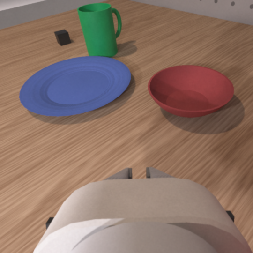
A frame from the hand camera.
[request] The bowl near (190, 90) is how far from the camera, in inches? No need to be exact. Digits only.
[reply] 13
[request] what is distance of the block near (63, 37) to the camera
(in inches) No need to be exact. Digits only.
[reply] 21
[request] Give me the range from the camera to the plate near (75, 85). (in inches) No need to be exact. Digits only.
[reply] 15
